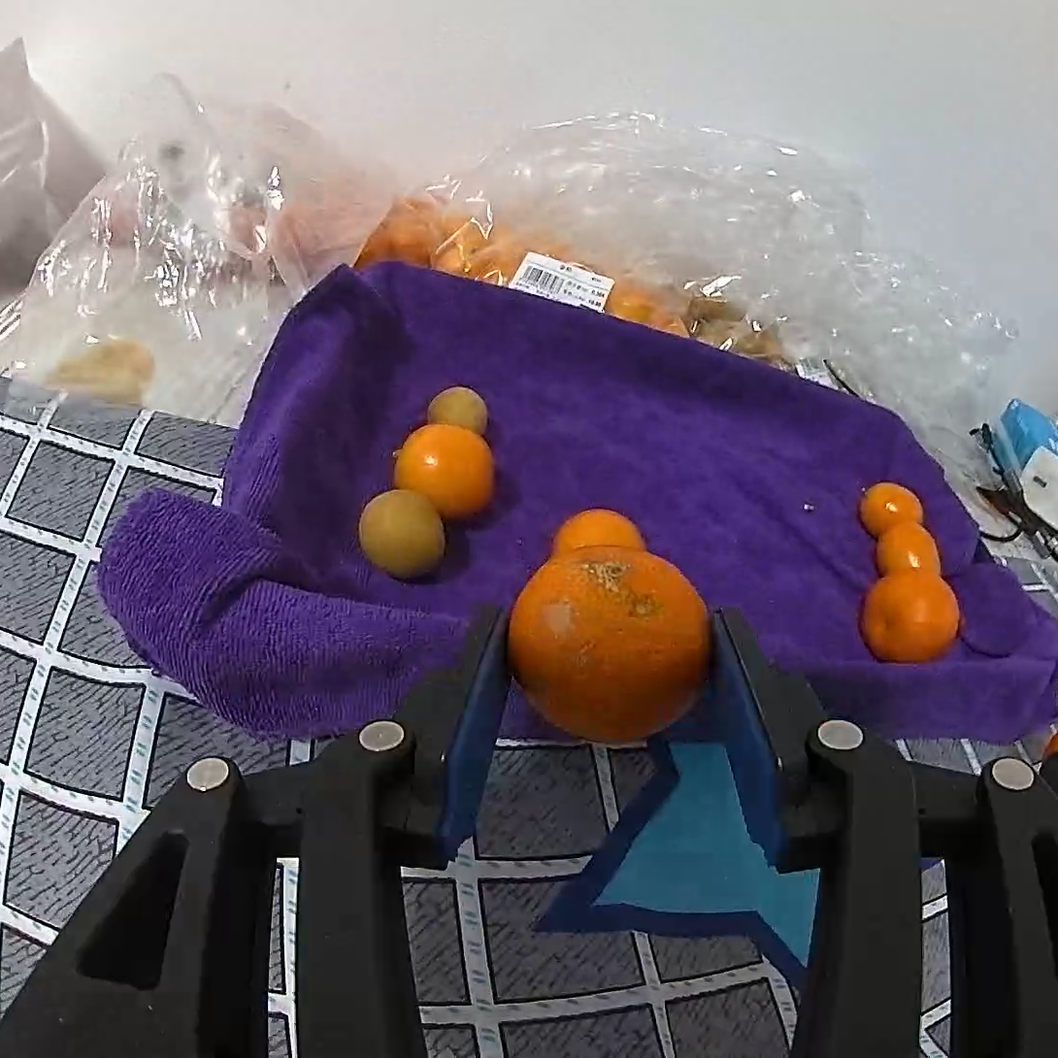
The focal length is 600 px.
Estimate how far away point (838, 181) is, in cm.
41.5
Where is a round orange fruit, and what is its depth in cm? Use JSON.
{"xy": [609, 645], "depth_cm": 10.2}
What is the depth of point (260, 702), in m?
0.12
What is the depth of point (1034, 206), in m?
0.42
